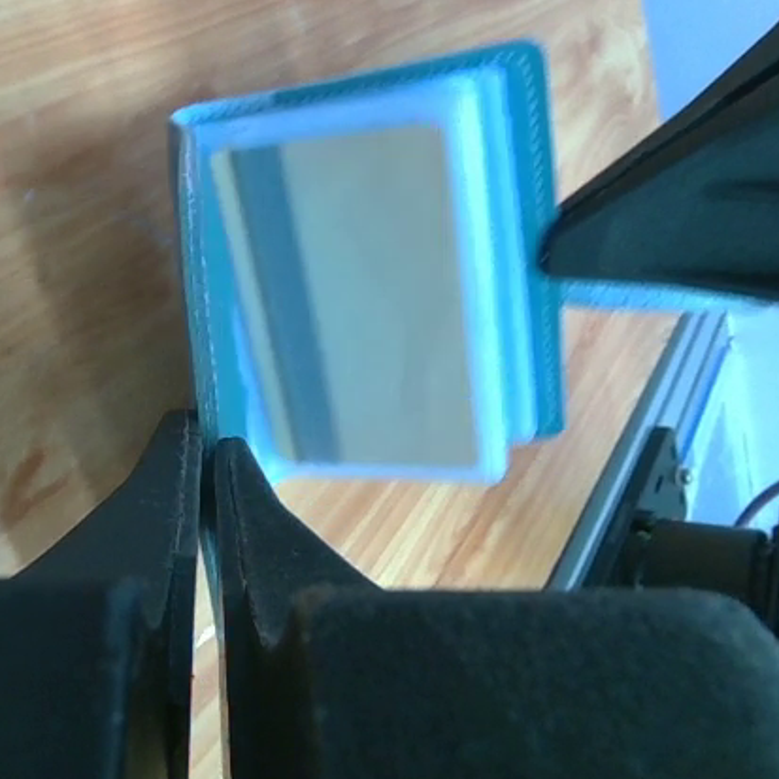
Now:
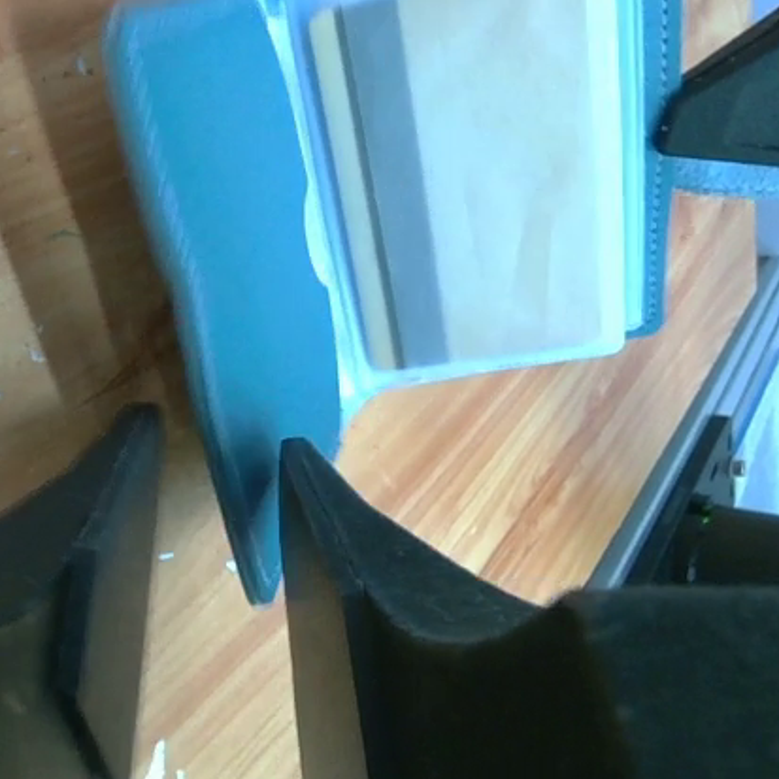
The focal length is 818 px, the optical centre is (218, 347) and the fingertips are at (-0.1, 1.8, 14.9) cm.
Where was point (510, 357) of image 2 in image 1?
[397, 467]
